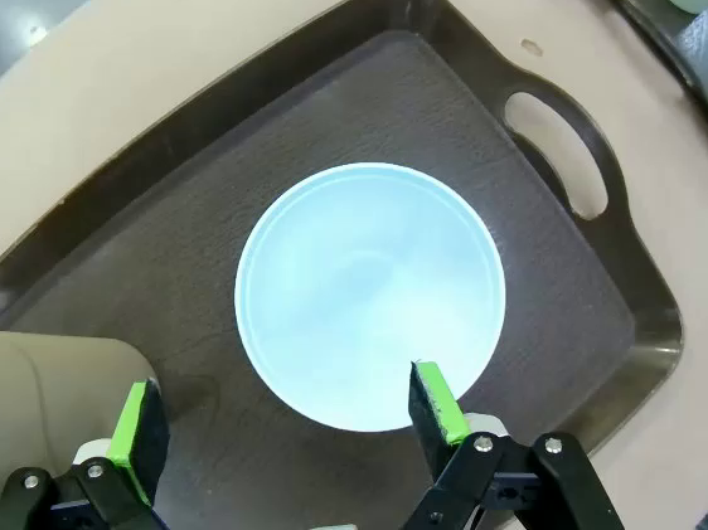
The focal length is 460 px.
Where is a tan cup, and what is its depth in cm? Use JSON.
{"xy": [18, 393], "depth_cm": 12.0}
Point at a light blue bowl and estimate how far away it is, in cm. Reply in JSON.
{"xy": [371, 296], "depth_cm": 19.6}
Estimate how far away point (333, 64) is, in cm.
26.5
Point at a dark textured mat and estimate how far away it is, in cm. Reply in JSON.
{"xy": [158, 242], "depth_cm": 25.3}
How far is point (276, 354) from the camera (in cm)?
18.7
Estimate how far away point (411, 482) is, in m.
0.22
